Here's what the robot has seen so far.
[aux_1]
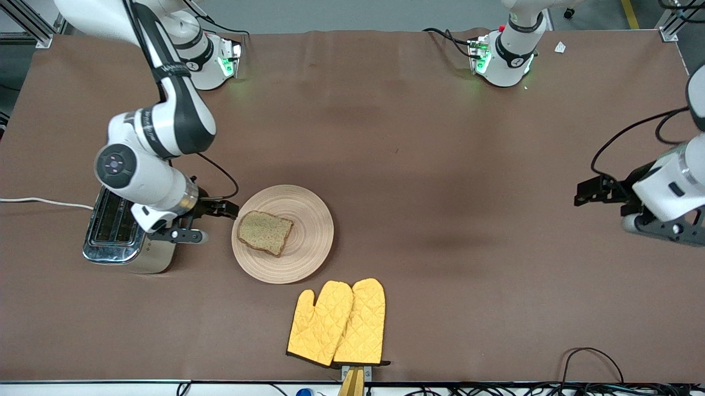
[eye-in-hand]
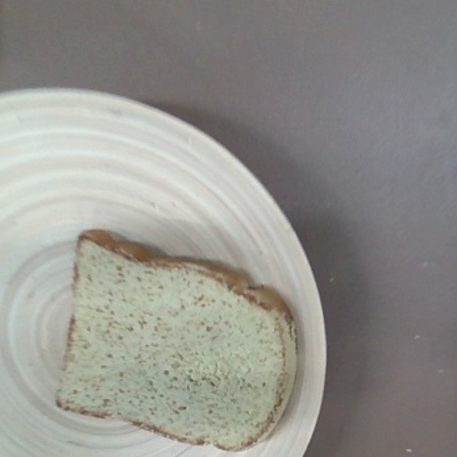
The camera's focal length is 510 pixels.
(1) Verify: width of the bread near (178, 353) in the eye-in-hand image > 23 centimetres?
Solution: No
